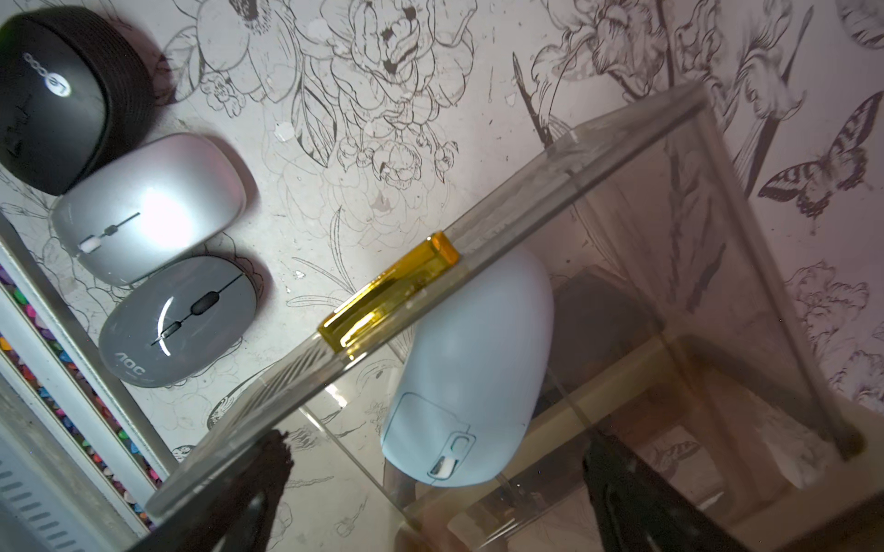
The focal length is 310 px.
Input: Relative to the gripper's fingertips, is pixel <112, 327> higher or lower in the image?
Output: Higher.
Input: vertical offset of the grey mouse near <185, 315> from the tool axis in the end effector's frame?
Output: 0.021 metres down.
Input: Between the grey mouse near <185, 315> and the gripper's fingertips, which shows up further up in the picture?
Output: The grey mouse near <185, 315>.
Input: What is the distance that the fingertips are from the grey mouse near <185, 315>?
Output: 0.183 metres.
